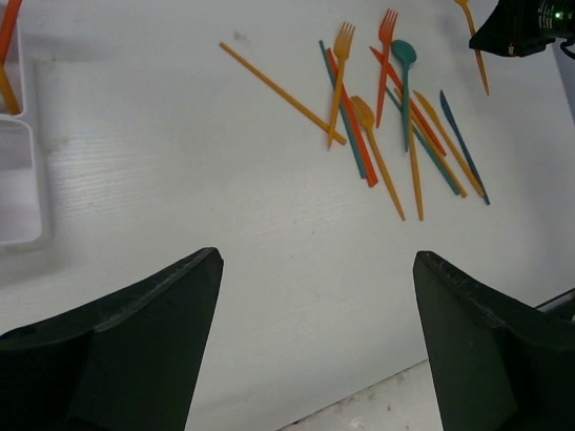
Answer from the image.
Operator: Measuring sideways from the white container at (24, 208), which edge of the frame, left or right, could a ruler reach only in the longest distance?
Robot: right
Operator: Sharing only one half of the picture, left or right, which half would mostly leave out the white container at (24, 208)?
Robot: right
